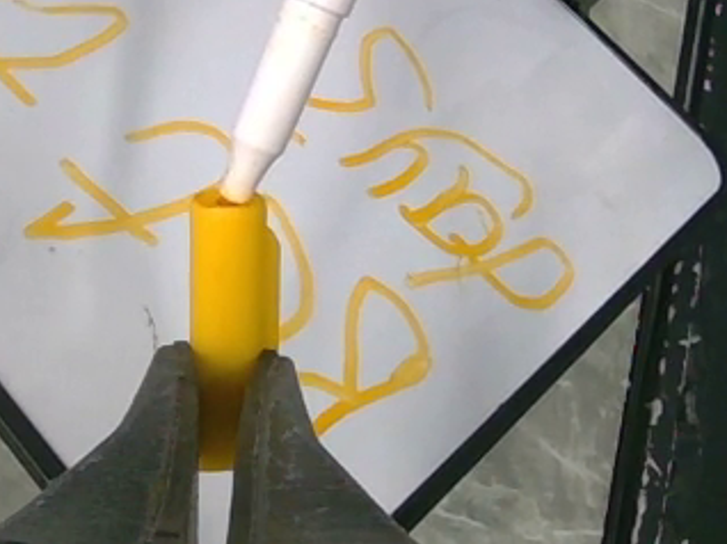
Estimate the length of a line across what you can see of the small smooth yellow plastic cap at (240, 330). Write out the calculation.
True size ~ 1.2 cm
Endpoints: (190, 330), (277, 330)
Size in pixels = 277 - 190 = 87 px
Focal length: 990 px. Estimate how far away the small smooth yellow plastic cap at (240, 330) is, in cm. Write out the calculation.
Distance = focal length * true size / size in pixels = 990 * 1.2 / 87 = 13.7 cm
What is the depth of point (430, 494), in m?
0.232
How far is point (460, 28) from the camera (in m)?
0.353
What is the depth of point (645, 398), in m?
0.386
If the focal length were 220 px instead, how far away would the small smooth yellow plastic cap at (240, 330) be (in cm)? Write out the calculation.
Distance = focal length * true size / size in pixels = 220 * 1.2 / 87 = 3.0 cm
